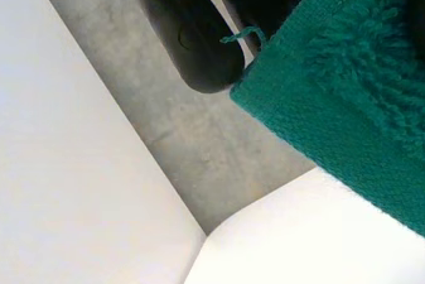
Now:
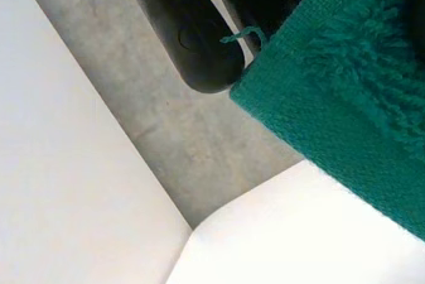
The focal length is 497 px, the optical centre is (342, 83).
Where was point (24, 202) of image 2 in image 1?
[41, 207]
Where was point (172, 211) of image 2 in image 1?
[186, 217]
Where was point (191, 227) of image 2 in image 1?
[205, 233]
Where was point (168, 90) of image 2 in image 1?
[183, 95]
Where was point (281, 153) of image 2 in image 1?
[296, 159]
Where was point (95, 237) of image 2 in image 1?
[110, 243]
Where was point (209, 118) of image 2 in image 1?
[224, 123]
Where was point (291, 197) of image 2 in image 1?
[307, 204]
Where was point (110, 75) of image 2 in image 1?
[125, 80]
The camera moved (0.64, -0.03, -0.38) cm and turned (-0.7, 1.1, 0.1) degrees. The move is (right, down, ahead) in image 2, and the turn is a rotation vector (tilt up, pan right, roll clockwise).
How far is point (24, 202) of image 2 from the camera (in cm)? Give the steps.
Match in image 1: (41, 207)
Lens distortion: too large to triangulate
Depth by eye ≈ 41.4 cm
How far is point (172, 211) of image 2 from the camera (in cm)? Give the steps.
Match in image 1: (186, 217)
Lens distortion: small
Corrected for the turn = (186, 217) rotated by (0.7, -1.1, -0.1) degrees = (176, 212)
Shift in x = 176 − 172 = 4 px, too small to triangulate
Depth by eye ≈ 62.5 cm
